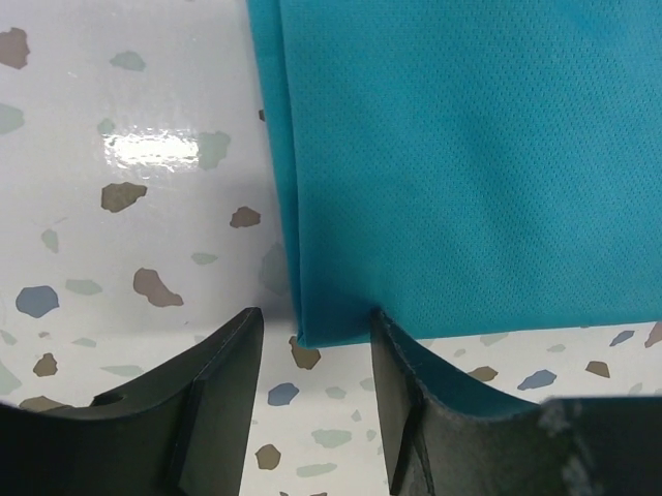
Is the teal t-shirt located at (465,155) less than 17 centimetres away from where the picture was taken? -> Yes.
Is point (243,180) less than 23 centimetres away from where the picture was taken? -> Yes.
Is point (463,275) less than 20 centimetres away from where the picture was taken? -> Yes.
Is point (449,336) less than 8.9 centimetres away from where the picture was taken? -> No.
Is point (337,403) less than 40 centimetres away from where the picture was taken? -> Yes.
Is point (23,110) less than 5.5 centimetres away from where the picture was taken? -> No.
